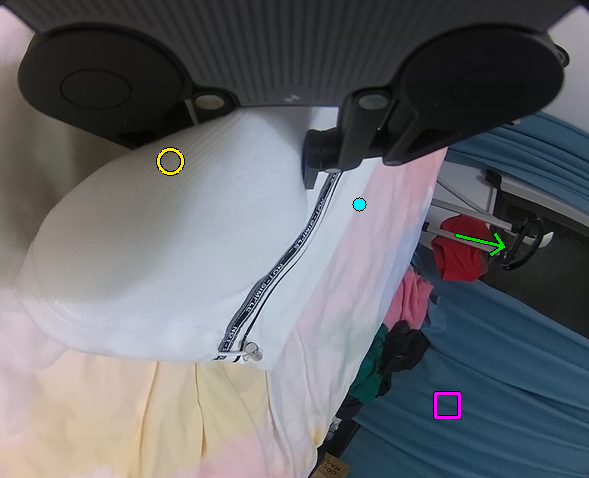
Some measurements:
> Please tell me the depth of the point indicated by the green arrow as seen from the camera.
103.7 cm
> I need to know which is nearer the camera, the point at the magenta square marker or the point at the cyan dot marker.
the point at the cyan dot marker
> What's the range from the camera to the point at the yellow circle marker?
6.5 cm
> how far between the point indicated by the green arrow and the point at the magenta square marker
88.4 cm
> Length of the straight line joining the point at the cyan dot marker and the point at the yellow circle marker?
27.1 cm
